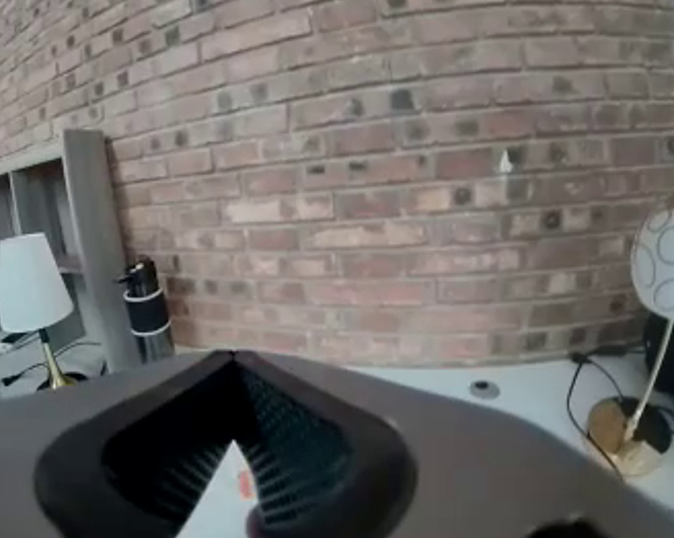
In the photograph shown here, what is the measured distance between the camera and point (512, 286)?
0.60m

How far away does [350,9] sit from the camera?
451mm

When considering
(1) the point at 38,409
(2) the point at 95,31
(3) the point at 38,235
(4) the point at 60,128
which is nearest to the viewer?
(1) the point at 38,409

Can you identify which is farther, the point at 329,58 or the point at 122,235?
the point at 122,235

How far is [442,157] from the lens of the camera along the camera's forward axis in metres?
0.54

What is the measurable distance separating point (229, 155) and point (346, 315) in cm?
40.2

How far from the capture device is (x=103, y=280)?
0.59m

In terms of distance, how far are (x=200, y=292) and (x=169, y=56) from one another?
1.808 feet

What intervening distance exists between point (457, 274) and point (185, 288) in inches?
22.87

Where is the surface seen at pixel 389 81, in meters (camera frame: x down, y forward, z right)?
(-0.316, 0.496, 0.108)

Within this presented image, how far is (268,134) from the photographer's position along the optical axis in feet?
1.79

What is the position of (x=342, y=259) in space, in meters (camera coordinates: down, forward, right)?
(-0.017, 0.617, 0.010)

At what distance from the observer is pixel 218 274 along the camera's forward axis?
2.165ft

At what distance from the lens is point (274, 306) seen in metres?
0.67

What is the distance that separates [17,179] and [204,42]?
0.61 meters

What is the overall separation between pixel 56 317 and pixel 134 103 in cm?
51.0

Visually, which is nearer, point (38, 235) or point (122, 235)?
point (38, 235)

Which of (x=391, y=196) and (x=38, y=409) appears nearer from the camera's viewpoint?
(x=38, y=409)

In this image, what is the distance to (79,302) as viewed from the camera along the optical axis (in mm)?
726

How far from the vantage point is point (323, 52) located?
18.98 inches

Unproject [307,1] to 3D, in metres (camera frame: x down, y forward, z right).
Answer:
(-0.482, 0.446, -0.021)

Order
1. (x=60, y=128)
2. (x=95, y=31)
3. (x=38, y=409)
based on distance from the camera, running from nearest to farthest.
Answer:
1. (x=38, y=409)
2. (x=95, y=31)
3. (x=60, y=128)

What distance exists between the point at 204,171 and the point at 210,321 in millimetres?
358
